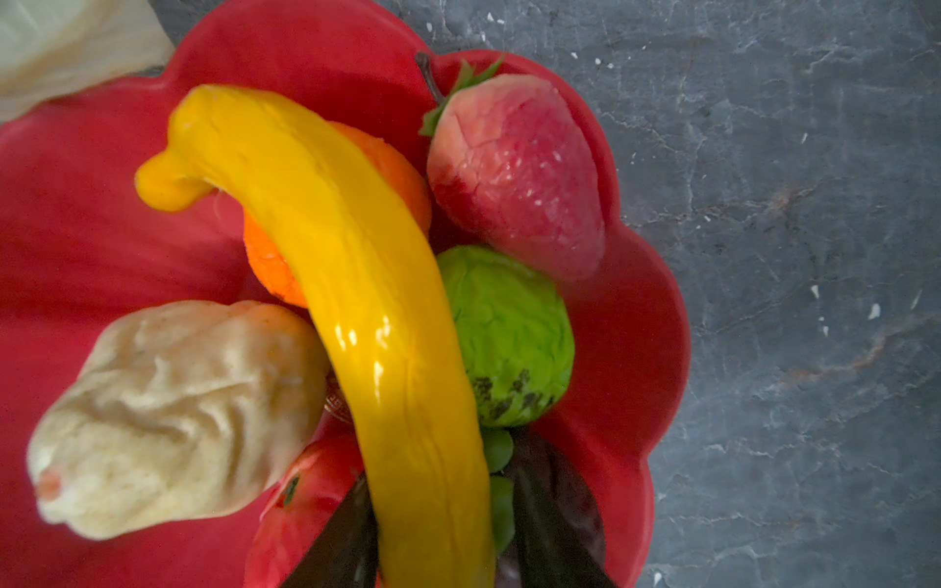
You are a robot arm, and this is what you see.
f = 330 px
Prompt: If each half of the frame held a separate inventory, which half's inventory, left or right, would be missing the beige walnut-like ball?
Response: Right.

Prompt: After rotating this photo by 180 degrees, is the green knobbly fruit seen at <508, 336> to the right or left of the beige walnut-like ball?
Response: Left.

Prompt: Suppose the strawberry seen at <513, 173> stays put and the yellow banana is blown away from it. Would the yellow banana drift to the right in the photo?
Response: No.

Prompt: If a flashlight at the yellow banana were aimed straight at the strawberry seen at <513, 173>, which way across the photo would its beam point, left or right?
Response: Right.

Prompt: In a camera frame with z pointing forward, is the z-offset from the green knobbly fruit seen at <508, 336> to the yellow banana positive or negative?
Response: Negative.

